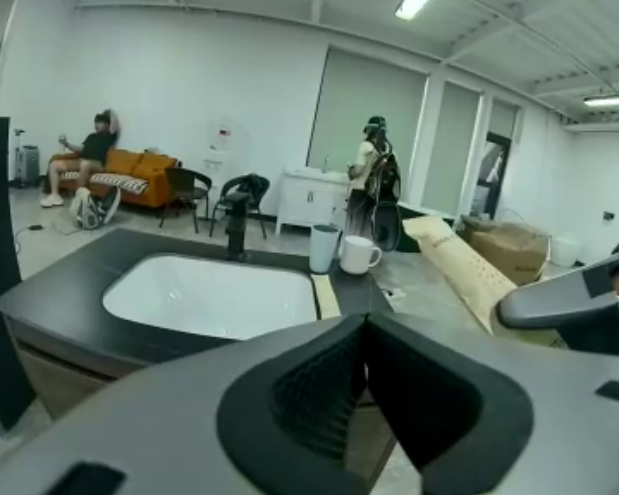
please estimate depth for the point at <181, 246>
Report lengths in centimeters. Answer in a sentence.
The image puts the point at <181, 246> at a depth of 77 cm.

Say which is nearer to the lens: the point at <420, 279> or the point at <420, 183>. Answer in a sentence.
When the point at <420, 279> and the point at <420, 183> are compared by distance to the camera, the closer is the point at <420, 279>.

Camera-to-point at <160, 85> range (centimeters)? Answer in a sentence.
The camera is separated from the point at <160, 85> by 287 cm.

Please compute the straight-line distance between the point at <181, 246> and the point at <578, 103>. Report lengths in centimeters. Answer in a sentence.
Between the point at <181, 246> and the point at <578, 103>, the distance is 570 cm.

